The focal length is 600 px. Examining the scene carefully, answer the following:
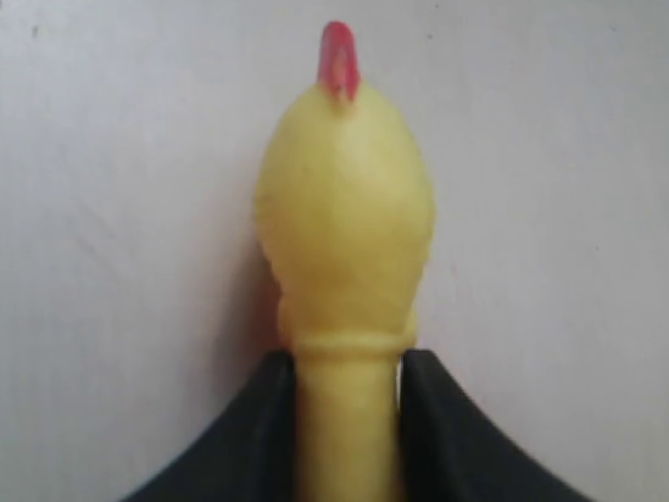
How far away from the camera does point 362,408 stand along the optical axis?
10.0 centimetres

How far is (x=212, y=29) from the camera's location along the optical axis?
0.162 metres

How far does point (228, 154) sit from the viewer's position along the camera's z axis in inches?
5.99

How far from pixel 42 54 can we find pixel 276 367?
0.089 meters

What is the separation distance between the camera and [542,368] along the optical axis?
187 mm

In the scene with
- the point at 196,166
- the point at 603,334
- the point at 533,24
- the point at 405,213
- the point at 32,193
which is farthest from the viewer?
the point at 533,24

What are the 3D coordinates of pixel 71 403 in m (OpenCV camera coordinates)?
(-0.050, 0.029, 0.117)

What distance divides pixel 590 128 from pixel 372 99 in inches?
6.78

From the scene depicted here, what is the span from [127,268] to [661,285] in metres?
0.200

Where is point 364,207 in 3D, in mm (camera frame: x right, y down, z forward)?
(5, -7, 97)

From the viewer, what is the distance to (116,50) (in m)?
0.146

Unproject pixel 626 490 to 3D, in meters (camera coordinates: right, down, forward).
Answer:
(0.091, 0.074, 0.189)

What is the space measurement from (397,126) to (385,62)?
95 millimetres

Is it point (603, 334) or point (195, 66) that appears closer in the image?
point (195, 66)

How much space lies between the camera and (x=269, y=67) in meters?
0.167

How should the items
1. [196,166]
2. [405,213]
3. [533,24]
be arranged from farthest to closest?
[533,24], [196,166], [405,213]

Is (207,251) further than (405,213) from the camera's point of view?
Yes

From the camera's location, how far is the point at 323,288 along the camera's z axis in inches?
3.92

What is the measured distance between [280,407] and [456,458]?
0.029 metres

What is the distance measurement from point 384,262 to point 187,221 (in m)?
0.060

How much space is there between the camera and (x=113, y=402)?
0.121 meters

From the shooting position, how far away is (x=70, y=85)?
13.7cm

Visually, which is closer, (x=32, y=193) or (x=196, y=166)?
(x=32, y=193)
